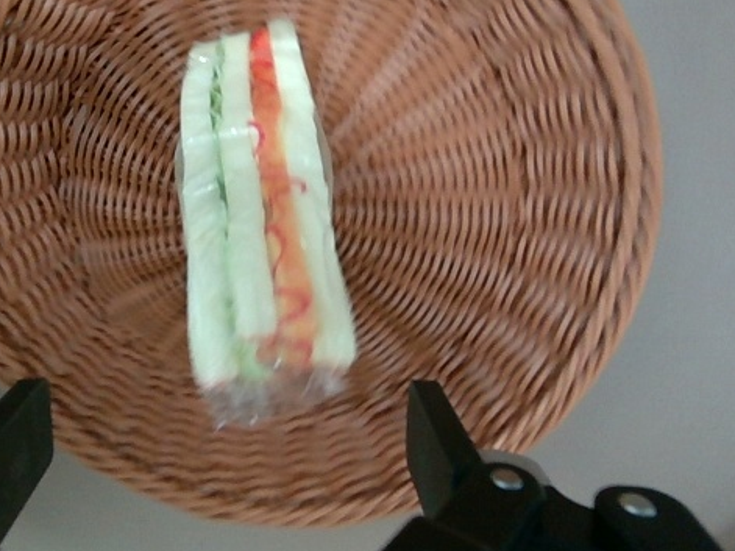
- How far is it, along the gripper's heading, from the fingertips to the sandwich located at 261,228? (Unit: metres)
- Approx. 0.035 meters
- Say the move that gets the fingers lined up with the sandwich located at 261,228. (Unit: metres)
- 0.007 meters to the right, 0.037 meters up
